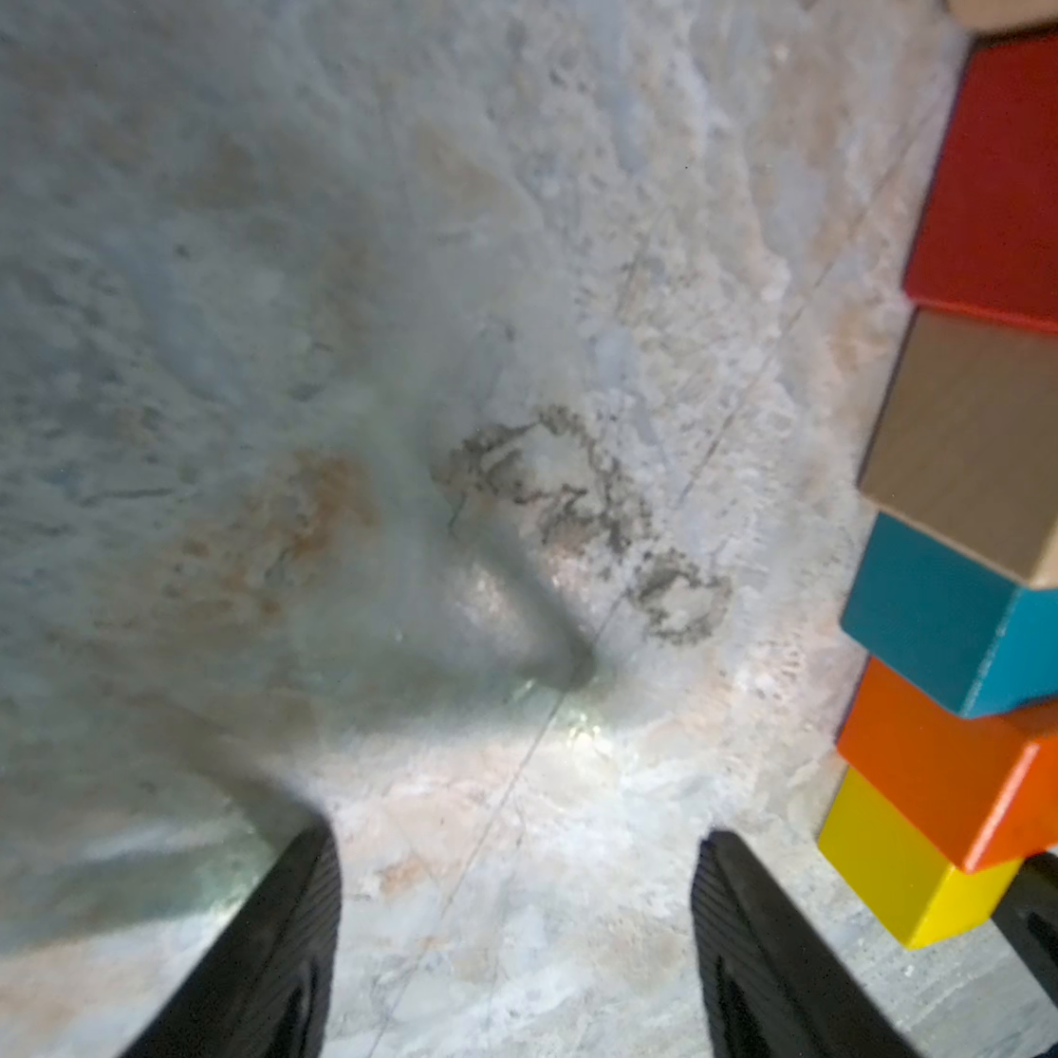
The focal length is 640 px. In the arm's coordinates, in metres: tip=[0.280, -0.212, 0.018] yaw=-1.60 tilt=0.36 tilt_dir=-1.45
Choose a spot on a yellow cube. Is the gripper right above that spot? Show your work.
Yellow cube: at (918, 894)
Going straight down, the gripper lands at: (490, 805)
Offset right in the picture: about 0.077 m
Offset up in the picture: about -0.028 m
Picture right, in the arm's axes = (cos(yaw), sin(yaw)) = (cos(-1.60), sin(-1.60)) = (-0.029, -1.000)
Picture up, in the arm's axes = (-sin(yaw), cos(yaw)) = (1.000, -0.029)
Move = offset right * picture right + offset up * picture up = 0.077 * (-0.029, -1.000) + (-0.028) * (1.000, -0.029) = (-0.030, -0.076) m
Goal = tip + move = (0.280, -0.212) + (-0.030, -0.076) = (0.250, -0.288) m
Length of the move = sqrt((-0.030)^2 + (-0.076)^2) = 0.082 m
Lined up (within 0.02 m)? 0.082 >= 0.02, so no
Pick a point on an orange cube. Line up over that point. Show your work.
Orange cube: at (993, 783)
Going straight down, the gripper lands at: (490, 805)
Offset right in the picture: about 0.076 m
Offset up in the picture: about 0.004 m
Picture right, in the arm's axes = (cos(yaw), sin(yaw)) = (cos(-1.60), sin(-1.60)) = (-0.029, -1.000)
Picture up, in the arm's axes = (-sin(yaw), cos(yaw)) = (1.000, -0.029)
Move = offset right * picture right + offset up * picture up = 0.076 * (-0.029, -1.000) + 0.004 * (1.000, -0.029) = (0.002, -0.076) m
Goal = tip + move = (0.280, -0.212) + (0.002, -0.076) = (0.282, -0.288) m
Length of the move = sqrt(0.002^2 + (-0.076)^2) = 0.076 m
Lined up to begin with (within 0.02 m)? 0.076 >= 0.02, so no
